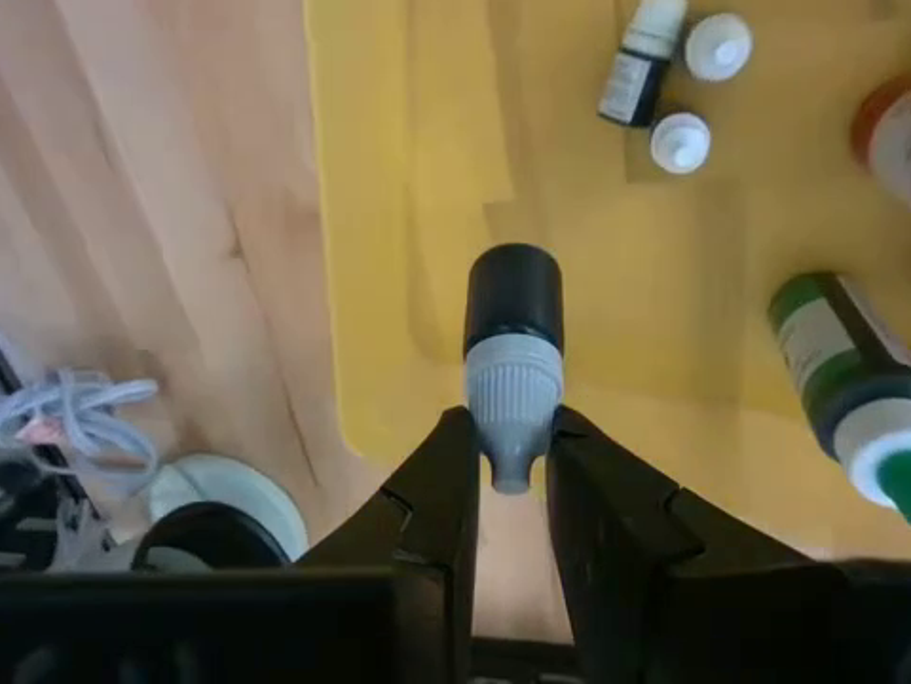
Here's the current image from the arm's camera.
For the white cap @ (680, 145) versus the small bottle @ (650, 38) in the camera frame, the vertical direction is down.
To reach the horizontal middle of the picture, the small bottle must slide left.
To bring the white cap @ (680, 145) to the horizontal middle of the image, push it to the left.
